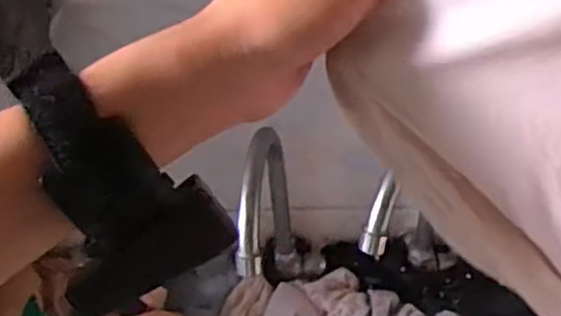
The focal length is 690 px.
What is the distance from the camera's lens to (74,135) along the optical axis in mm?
225

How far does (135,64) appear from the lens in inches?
9.13

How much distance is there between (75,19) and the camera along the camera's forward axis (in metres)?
0.603

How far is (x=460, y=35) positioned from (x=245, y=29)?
77 mm

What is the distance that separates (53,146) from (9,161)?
17 mm

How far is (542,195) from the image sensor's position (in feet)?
0.923

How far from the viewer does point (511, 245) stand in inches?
11.94

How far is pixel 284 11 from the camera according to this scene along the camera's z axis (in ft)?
0.772

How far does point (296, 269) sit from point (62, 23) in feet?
1.266

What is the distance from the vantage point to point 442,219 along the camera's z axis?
1.012 feet

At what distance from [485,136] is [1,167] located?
0.179 m

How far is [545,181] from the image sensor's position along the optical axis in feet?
0.909

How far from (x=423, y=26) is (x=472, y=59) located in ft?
0.069

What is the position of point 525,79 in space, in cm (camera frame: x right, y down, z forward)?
(8.7, -2.9, 25.3)

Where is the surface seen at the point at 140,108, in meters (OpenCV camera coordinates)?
(-0.048, -0.017, 0.235)

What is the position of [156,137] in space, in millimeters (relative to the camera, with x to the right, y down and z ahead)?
(-44, -7, 245)

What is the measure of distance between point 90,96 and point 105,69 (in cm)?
1.1

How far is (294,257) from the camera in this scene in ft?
2.662
